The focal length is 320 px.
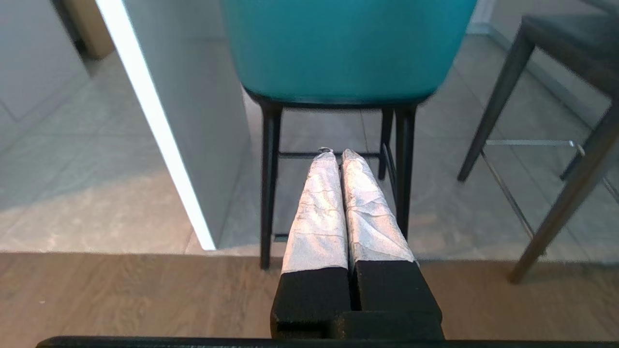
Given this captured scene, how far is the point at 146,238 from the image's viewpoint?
993 millimetres

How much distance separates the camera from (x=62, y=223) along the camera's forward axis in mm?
1043

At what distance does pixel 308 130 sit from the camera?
1.414 meters

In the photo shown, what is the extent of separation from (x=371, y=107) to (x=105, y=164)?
46.65 inches

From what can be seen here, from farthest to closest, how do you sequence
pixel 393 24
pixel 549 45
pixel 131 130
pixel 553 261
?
pixel 131 130, pixel 553 261, pixel 549 45, pixel 393 24

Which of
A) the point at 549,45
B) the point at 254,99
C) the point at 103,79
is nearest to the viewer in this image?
the point at 254,99

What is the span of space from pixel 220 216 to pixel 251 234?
4.53 inches

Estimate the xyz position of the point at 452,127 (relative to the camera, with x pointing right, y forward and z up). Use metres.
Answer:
(0.644, 1.427, 0.233)

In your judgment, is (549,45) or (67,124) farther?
(67,124)

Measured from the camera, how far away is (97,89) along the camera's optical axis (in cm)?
171.9

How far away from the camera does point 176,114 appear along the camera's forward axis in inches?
26.80

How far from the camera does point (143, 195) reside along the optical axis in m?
1.130

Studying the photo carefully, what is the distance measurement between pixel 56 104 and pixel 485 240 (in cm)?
202.7

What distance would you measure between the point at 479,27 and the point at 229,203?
7.144 feet

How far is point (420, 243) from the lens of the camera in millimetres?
981

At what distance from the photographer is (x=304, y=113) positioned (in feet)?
4.964

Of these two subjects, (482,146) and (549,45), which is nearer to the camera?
(549,45)

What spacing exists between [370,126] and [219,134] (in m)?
0.731

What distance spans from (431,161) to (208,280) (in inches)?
36.72

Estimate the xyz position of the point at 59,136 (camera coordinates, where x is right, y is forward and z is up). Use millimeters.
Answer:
(-1150, 1407, 193)

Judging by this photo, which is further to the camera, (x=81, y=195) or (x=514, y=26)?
(x=514, y=26)

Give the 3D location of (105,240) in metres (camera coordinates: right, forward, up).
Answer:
(-0.657, 0.988, -0.200)

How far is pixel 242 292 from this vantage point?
2.845ft
